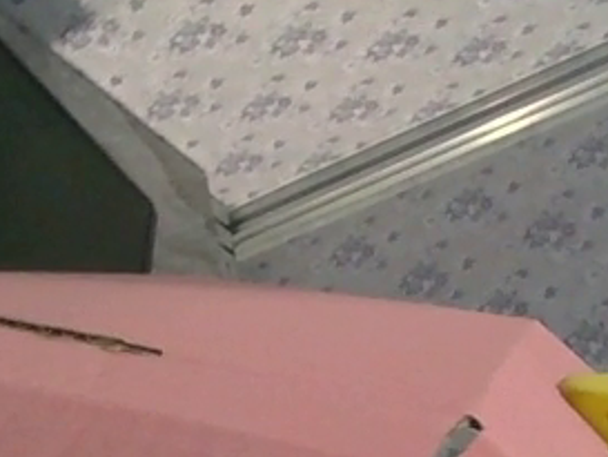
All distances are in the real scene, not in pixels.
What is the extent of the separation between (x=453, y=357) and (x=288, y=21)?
609 mm

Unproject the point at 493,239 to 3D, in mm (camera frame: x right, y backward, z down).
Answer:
(184, -847, 11)

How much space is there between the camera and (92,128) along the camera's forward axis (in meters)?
0.721

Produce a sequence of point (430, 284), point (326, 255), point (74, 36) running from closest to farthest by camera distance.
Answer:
1. point (74, 36)
2. point (430, 284)
3. point (326, 255)

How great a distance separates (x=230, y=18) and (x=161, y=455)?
676 mm

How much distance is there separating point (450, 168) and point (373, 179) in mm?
81

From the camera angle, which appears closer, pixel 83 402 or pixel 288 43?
pixel 83 402

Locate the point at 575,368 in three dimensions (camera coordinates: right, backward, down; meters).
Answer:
(0.073, -0.231, 0.038)

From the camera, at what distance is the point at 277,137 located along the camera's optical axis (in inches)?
34.25

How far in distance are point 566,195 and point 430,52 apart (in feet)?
0.612

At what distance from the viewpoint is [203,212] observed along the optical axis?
0.849 metres

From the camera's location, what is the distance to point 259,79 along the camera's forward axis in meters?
0.796

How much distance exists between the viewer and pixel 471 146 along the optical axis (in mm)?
883

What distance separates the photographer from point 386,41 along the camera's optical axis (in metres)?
0.783

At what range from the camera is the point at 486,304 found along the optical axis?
82.3cm

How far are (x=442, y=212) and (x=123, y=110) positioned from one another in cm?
32.7

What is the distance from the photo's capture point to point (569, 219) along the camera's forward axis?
818 mm

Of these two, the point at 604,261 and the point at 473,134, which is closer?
the point at 604,261

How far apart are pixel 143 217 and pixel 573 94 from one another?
46.2 centimetres

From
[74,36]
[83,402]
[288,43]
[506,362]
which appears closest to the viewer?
[83,402]

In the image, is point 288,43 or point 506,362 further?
point 288,43

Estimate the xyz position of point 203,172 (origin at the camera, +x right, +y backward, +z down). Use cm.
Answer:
(-10.0, -88.7, -5.5)

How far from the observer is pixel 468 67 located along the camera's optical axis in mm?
837
